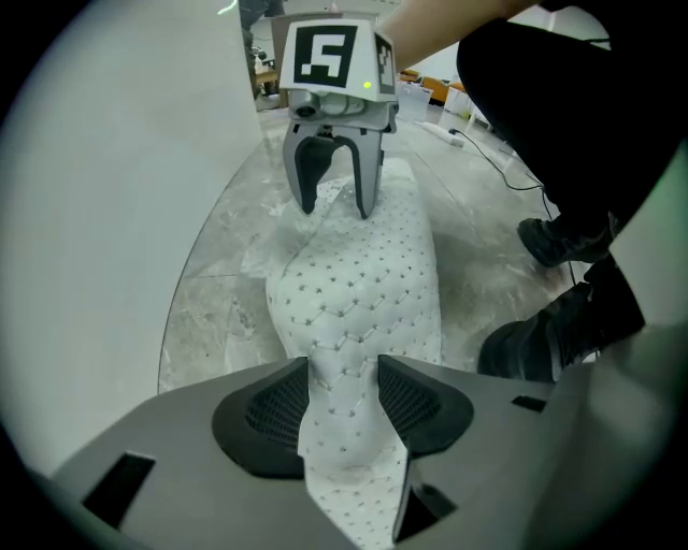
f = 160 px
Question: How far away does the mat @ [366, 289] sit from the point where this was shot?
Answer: It's about 11.4 centimeters away.

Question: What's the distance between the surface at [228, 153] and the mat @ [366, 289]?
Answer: It's about 46.5 centimeters.

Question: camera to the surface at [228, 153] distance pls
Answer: Around 29.3 centimeters.

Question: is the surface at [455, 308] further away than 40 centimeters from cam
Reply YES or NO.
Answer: NO

